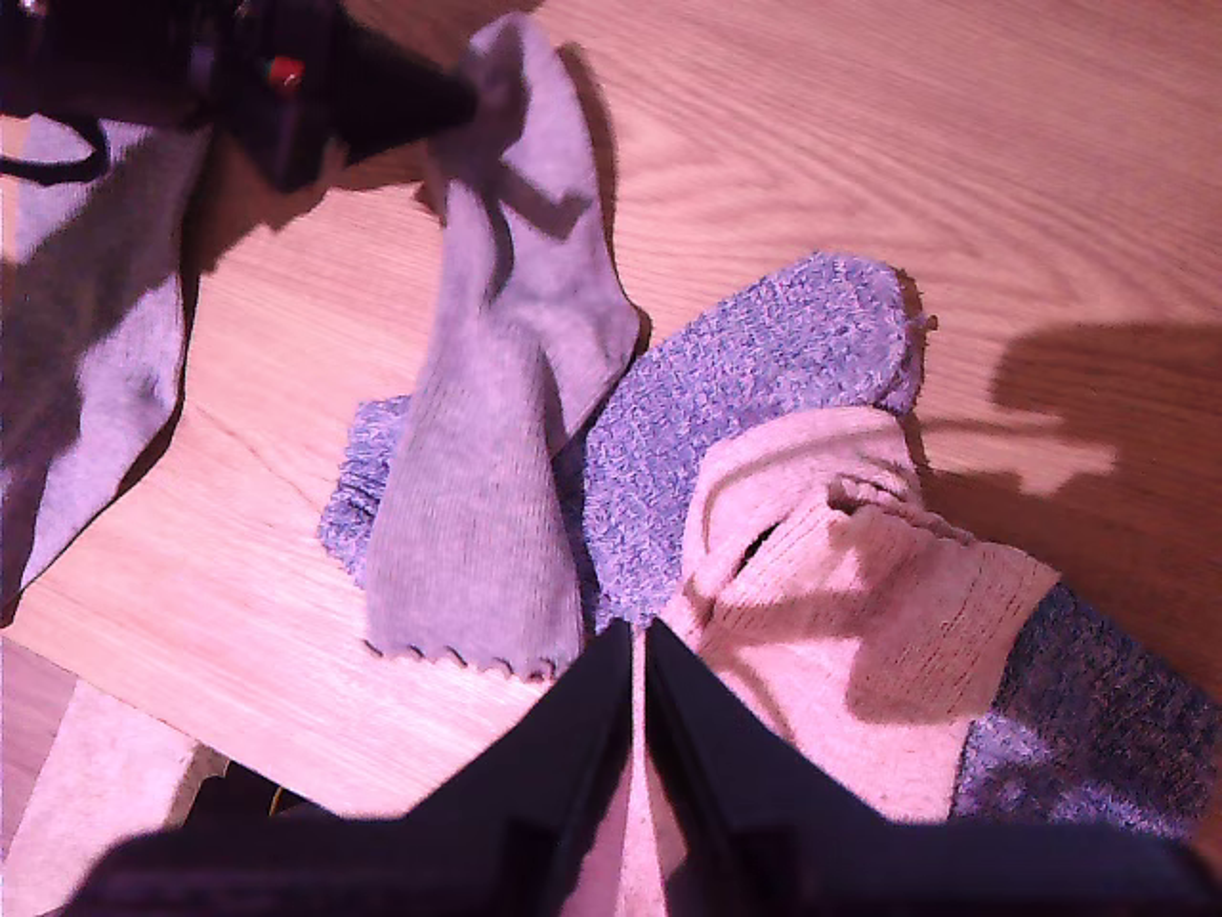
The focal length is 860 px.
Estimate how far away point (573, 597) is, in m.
0.296
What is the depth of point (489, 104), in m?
0.322
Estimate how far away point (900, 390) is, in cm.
29.6
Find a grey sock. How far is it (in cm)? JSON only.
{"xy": [472, 577], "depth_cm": 28.2}
